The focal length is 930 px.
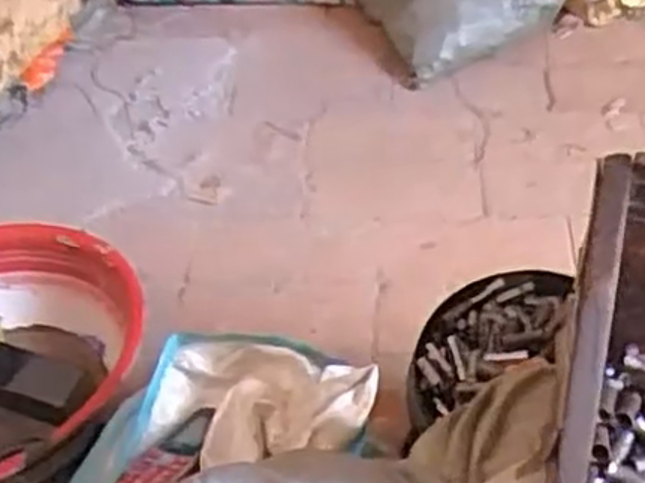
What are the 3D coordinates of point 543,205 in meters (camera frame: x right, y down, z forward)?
(0.290, -0.047, 1.215)

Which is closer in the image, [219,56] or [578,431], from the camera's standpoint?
[578,431]

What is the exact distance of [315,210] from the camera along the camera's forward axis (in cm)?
128.6

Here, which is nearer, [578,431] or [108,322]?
[578,431]

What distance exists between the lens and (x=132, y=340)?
0.96 metres

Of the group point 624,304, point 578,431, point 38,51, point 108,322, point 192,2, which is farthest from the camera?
point 192,2

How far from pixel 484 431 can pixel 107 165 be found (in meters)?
0.96

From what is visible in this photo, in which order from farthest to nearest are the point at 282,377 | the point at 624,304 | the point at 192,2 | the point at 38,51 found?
the point at 192,2, the point at 38,51, the point at 282,377, the point at 624,304

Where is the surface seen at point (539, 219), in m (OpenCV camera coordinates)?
(0.283, -0.029, 1.211)

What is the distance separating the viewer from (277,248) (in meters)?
1.22

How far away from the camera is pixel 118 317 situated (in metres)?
1.07

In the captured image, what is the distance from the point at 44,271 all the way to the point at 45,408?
17.2cm

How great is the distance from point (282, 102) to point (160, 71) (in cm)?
20.1

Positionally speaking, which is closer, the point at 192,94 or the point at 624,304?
the point at 624,304

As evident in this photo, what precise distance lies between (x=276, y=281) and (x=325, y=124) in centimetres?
32.2

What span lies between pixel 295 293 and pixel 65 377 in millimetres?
299

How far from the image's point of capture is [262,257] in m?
1.20

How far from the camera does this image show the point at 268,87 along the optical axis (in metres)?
1.56

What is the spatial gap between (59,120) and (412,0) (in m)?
0.58

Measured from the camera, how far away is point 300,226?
1.26m

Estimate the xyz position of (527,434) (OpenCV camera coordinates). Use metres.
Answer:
(0.115, 0.108, 0.519)

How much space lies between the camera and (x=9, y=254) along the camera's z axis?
3.606ft

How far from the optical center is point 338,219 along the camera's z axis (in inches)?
50.05
